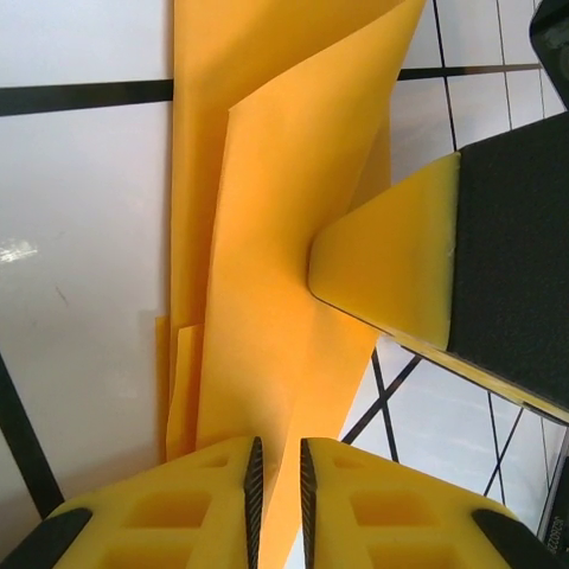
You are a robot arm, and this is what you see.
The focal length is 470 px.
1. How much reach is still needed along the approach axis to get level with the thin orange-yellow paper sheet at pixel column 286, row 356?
20 millimetres
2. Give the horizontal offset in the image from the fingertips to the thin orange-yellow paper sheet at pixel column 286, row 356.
1 millimetre to the right
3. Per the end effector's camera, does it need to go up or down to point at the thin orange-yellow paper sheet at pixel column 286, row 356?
Up
